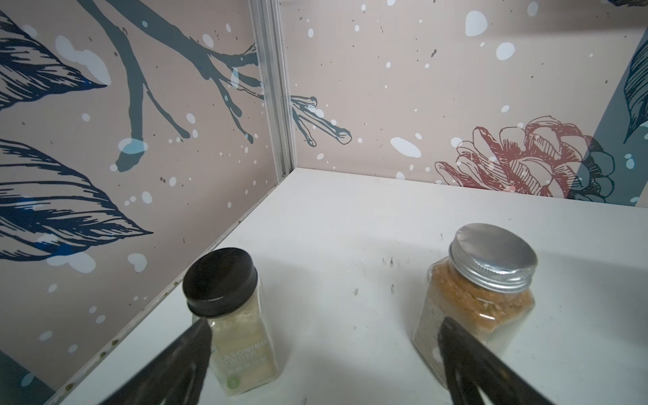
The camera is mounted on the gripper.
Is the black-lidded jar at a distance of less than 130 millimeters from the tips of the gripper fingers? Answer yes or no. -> Yes
